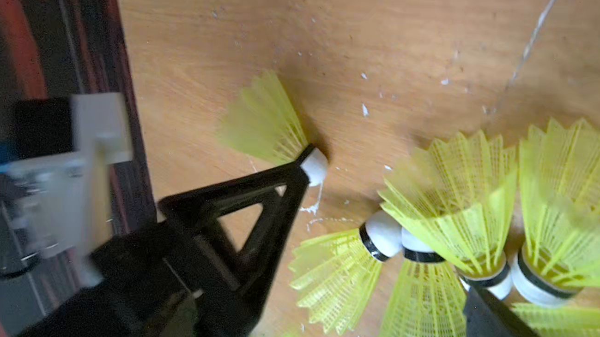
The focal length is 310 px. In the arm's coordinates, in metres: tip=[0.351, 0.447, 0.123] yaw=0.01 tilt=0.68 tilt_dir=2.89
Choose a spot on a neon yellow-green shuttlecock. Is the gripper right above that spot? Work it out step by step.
Neon yellow-green shuttlecock: at (444, 216)
Where the gripper would land: (412, 208)
Offset right in the image ~ 0.014 m
Offset up in the image ~ 0.001 m
Image right, in the arm's axes = (cos(yaw), sin(yaw)) = (cos(0.01), sin(0.01)) = (1.000, 0.010)
Image up, in the arm's axes = (-sin(yaw), cos(yaw)) = (-0.010, 1.000)
Move = offset right * image right + offset up * image up = 0.014 * (1.000, 0.010) + 0.001 * (-0.010, 1.000) = (0.014, 0.001) m
Goal = tip + move = (0.351, 0.447) + (0.014, 0.001) = (0.365, 0.448) m
Length of the move = sqrt(0.014**2 + 0.001**2) = 0.014 m
Lined up (within 0.02 m)? 0.014 < 0.02, so yes
